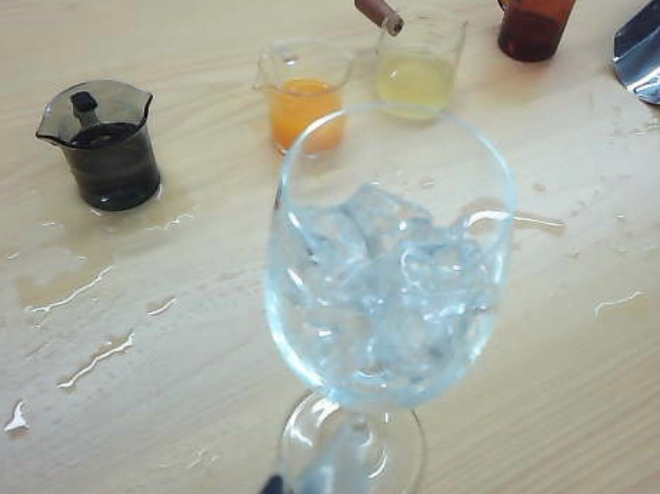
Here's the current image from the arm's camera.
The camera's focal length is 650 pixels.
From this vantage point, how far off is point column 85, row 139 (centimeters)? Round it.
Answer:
roughly 40 centimeters
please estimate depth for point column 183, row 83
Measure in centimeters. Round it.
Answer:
roughly 49 centimeters
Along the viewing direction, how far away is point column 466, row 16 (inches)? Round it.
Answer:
roughly 22 inches
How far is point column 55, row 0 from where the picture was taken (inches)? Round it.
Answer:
roughly 21 inches
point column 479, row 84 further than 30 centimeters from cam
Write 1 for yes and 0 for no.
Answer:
1
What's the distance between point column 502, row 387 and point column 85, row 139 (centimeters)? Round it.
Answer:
roughly 29 centimeters
